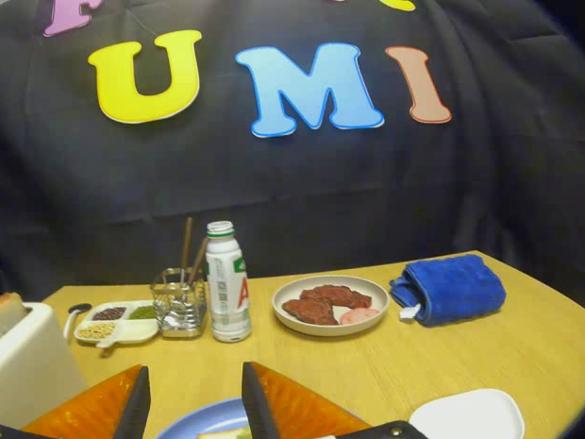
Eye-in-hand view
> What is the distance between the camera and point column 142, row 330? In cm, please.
Close to 43.5 centimetres.
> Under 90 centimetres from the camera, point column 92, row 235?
yep
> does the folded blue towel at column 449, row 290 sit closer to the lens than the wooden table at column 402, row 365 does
nope
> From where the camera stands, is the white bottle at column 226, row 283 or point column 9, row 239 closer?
The white bottle at column 226, row 283 is nearer.
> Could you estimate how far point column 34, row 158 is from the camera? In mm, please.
It's 602 millimetres away.
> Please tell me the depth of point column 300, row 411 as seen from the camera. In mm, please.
It's about 91 millimetres away.
